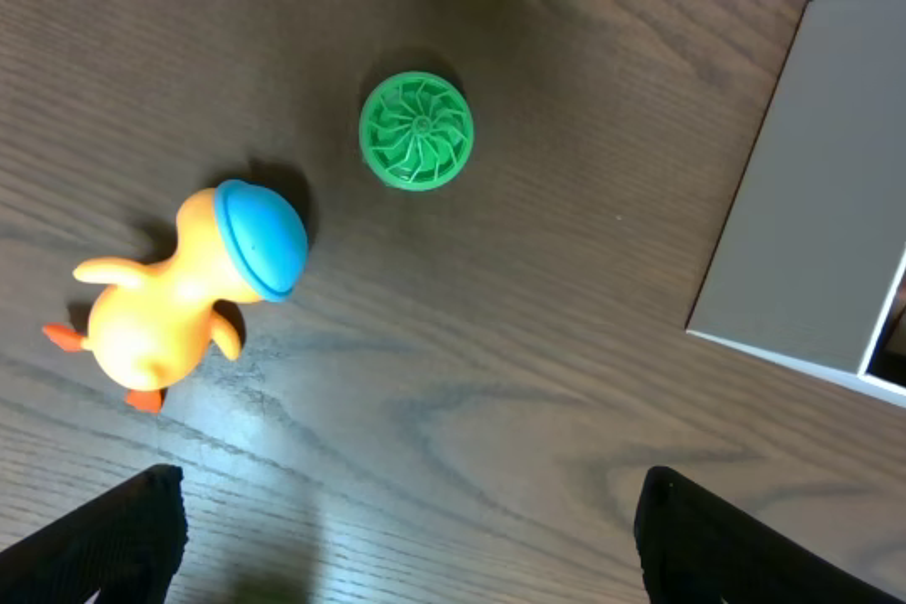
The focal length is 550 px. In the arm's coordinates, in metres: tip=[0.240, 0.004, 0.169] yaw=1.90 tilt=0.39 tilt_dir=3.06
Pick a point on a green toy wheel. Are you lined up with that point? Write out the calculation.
Green toy wheel: pixel (416, 124)
Going straight down, the gripper lands at: (342, 334)
Error right in the picture ~ 0.030 m
Error up in the picture ~ 0.097 m
Picture right, in the arm's axes = (cos(yaw), sin(yaw)) = (cos(1.90), sin(1.90)) = (-0.323, 0.946)
Picture up, in the arm's axes = (-sin(yaw), cos(yaw)) = (-0.946, -0.323)
Move = error right * picture right + error up * picture up = 0.030 * (-0.323, 0.946) + 0.097 * (-0.946, -0.323) = (-0.101, -0.003) m
Goal = tip + move = (0.240, 0.004) + (-0.101, -0.003) = (0.139, 0.001) m
Length of the move = sqrt((-0.101)**2 + (-0.003)**2) = 0.101 m
Lined up (within 0.02 m)? 0.101 >= 0.02, so no
